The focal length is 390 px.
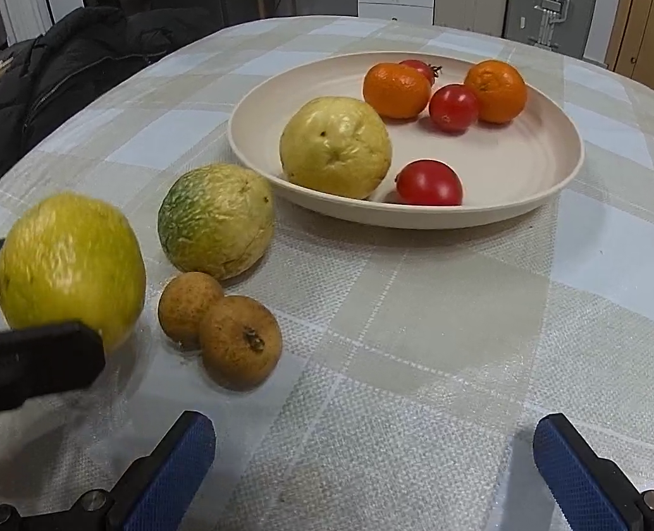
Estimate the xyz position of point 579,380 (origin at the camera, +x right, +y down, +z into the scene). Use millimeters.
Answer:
(89, 39, 112)

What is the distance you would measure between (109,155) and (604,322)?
33.1cm

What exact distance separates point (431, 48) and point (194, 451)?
1.343 feet

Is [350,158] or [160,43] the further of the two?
[160,43]

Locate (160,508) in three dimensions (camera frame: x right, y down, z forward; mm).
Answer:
(-41, 55, 72)

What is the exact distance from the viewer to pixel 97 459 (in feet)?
0.362

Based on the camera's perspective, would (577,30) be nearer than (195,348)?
No

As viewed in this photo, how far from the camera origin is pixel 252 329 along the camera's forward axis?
113mm

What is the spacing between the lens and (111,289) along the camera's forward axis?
0.093 meters

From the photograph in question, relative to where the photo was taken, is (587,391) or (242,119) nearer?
(587,391)

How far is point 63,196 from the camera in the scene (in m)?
0.096

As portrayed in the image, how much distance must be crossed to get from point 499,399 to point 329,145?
109 millimetres

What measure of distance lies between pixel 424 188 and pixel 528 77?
266mm

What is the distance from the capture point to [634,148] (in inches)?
8.71

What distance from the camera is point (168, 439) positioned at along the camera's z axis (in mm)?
90

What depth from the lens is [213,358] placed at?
11.2 centimetres

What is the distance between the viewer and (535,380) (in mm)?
115

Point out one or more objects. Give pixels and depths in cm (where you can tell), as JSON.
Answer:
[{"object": "dark jacket", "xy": [45, 83]}, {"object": "pale yellow fruit", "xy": [335, 146], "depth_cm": 14.1}, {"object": "checked cloth", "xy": [640, 279], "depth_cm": 13.9}, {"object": "cream plate", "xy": [561, 170]}, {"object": "green-yellow fruit", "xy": [215, 220], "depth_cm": 12.9}]
